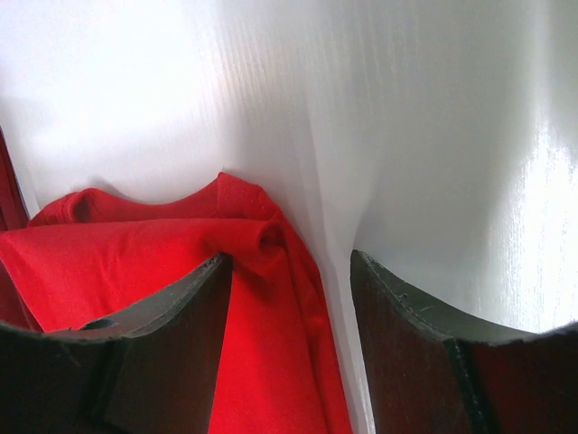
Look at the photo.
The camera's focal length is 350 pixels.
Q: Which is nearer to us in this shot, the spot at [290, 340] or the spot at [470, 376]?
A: spot at [470, 376]
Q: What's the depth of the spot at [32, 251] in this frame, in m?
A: 0.22
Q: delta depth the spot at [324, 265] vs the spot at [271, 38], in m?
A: 0.02
